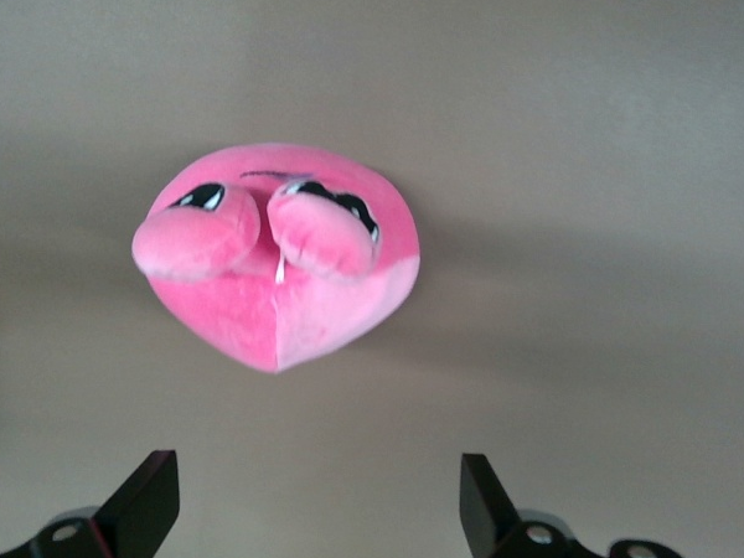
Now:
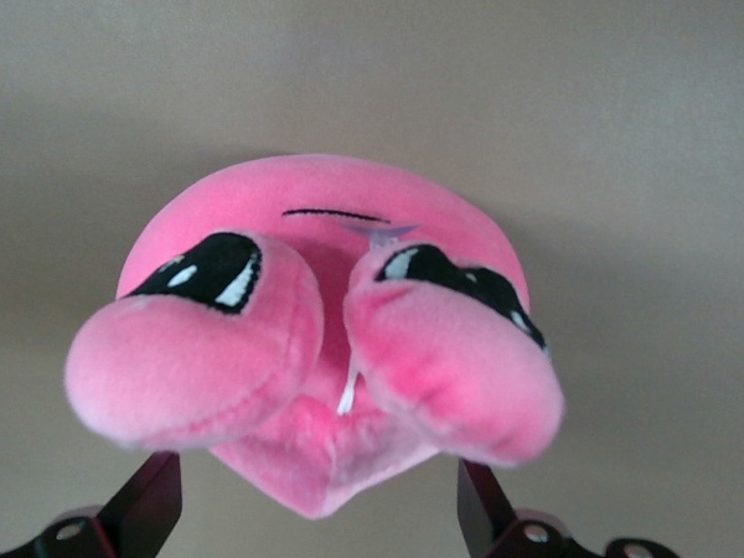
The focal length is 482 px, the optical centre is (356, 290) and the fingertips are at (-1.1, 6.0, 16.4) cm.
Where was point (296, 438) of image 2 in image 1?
[257, 306]
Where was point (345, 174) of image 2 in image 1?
[278, 151]
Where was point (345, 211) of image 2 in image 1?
[276, 172]
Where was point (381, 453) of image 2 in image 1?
[307, 309]
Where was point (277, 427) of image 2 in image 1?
[245, 299]
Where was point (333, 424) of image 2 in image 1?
[275, 290]
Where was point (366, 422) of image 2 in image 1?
[293, 287]
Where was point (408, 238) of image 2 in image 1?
[305, 179]
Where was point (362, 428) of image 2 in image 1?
[291, 291]
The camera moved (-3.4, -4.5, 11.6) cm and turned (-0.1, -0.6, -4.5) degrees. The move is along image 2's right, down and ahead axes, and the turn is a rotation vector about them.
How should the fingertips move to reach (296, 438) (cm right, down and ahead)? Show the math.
Same point in image 1: (257, 306)
Lens distortion: small
With the camera's turn undone = (257, 306) rotated by (0.1, 0.6, 4.5) degrees = (261, 298)
Shift in y = 298 - 438 = -140 px
Pixels from centre = 298 - 290 = 8 px
Depth = (focal length * move down - pixels from centre * move ahead) / shift = (482 * (-4.5) - 8 * 11.6) / (-140) = (-2169 - 92.8) / (-140) = -2261.8 / (-140) = 16.2 cm
Right of the camera = (x - centre x) * depth / focal length = (296 - 356) * 16.2 / 482 = -2.0 cm
Down from the camera = (y - centre y) * depth / focal length = (438 - 290) * 16.2 / 482 = 5.0 cm
Offset = (right, down, depth) - fingertips = (-2.0, 5.0, 16.2) - (-1.1, 6.0, 16.4) = (-0.9, -1.0, -0.2) cm
Would closing now pinch that exact spot? maybe
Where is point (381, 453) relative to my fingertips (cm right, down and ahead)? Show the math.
Same point in image 1: (307, 309)
Lens distortion: small
With the camera's turn undone = (307, 309) rotated by (0.1, 0.6, 4.5) degrees = (311, 304)
Shift in y = 304 - 453 = -149 px
Pixels from centre = 304 - 290 = 14 px
Depth = (focal length * move down - pixels from centre * move ahead) / shift = (482 * (-4.5) - 14 * 11.6) / (-149) = (-2169 - 162.4) / (-149) = -2331.4 / (-149) = 15.6 cm
Right of the camera = (x - centre x) * depth / focal length = (381 - 356) * 15.6 / 482 = 0.8 cm
Down from the camera = (y - centre y) * depth / focal length = (453 - 290) * 15.6 / 482 = 5.3 cm
Offset = (right, down, depth) - fingertips = (0.8, 5.3, 15.6) - (-1.1, 6.0, 16.4) = (1.9, -0.7, -0.8) cm
Would closing now pinch that exact spot? yes
